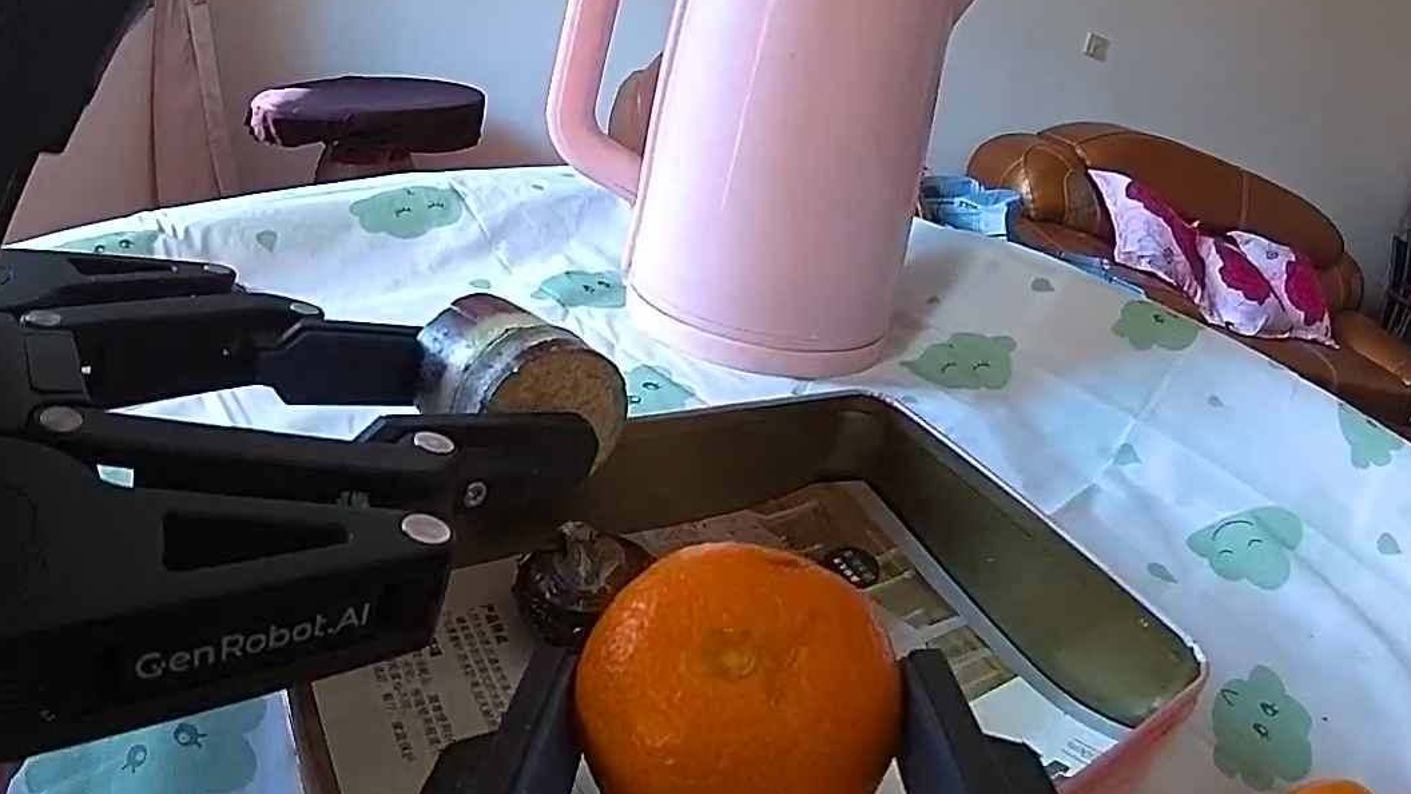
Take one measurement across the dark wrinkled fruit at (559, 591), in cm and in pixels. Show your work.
Real size ≈ 3.1 cm
Edge pixels: (530, 624), (609, 535)
Apparent size = sqrt((609 - 530)^2 + (624 - 535)^2) = 119 px
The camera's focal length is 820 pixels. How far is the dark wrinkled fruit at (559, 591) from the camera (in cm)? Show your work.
Distance from the camera = focal length * real size / apparent size = 820 * 3.1 / 119 = 21.4 cm
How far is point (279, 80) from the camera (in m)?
1.970
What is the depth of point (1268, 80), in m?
2.615
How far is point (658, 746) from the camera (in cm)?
9.7
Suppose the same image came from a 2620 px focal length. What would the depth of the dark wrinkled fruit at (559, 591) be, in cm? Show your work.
Distance from the camera = focal length * real size / apparent size = 2620 * 3.1 / 119 = 68.3 cm
